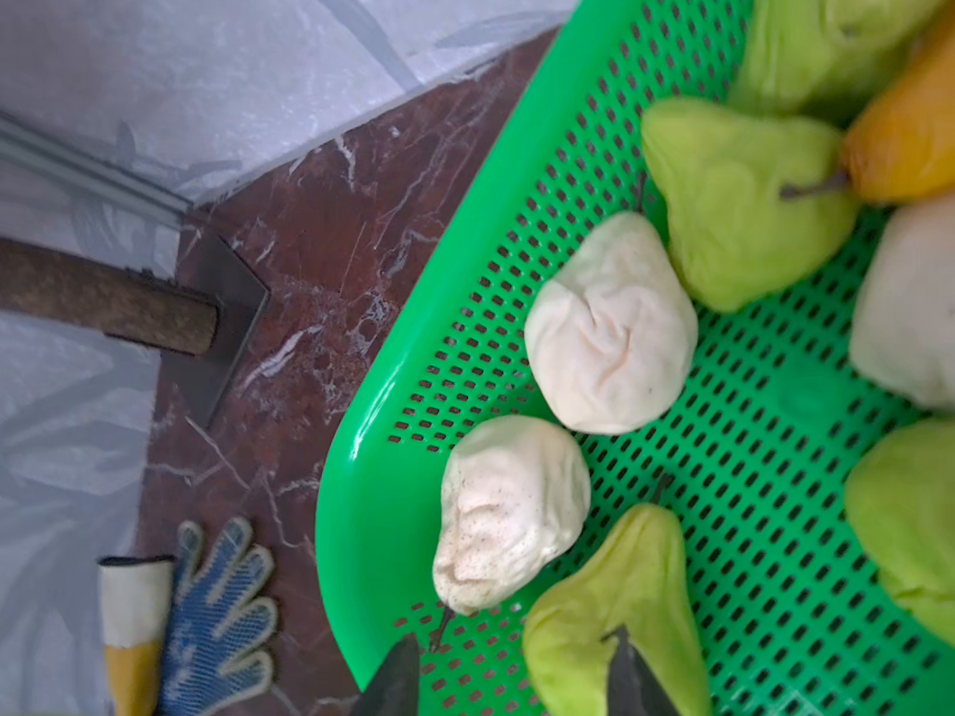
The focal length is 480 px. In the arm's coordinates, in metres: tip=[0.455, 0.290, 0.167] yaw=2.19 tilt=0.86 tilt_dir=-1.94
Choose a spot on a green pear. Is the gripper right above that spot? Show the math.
Green pear: at (628, 587)
Spot straight below the gripper: (659, 590)
Error right in the image ~ -0.011 m
Error up in the image ~ 0.000 m
Image right, in the arm's axes = (cos(yaw), sin(yaw)) = (cos(2.19), sin(2.19)) = (-0.580, 0.814)
Image up, in the arm's axes = (-sin(yaw), cos(yaw)) = (-0.814, -0.580)
Move = error right * image right + error up * image up = -0.011 * (-0.580, 0.814) + 0.000 * (-0.814, -0.580) = (0.006, -0.009) m
New position = tip + move = (0.455, 0.290) + (0.006, -0.009) = (0.461, 0.281) m
Length of the move = sqrt(0.006**2 + (-0.009)**2) = 0.011 m
Lined up (within 0.02 m)? 0.011 < 0.02, so yes
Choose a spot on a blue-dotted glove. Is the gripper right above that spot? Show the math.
Blue-dotted glove: at (217, 668)
Spot straight below the gripper: (659, 590)
Error right in the image ~ -0.378 m
Error up in the image ~ -0.095 m
Image right, in the arm's axes = (cos(yaw), sin(yaw)) = (cos(2.19), sin(2.19)) = (-0.580, 0.814)
Image up, in the arm's axes = (-sin(yaw), cos(yaw)) = (-0.814, -0.580)
Move = error right * image right + error up * image up = -0.378 * (-0.580, 0.814) + (-0.095) * (-0.814, -0.580) = (0.297, -0.253) m
New position = tip + move = (0.455, 0.290) + (0.297, -0.253) = (0.752, 0.037) m
Length of the move = sqrt(0.297**2 + (-0.253)**2) = 0.390 m
Lined up (within 0.02 m)? 0.390 >= 0.02, so no
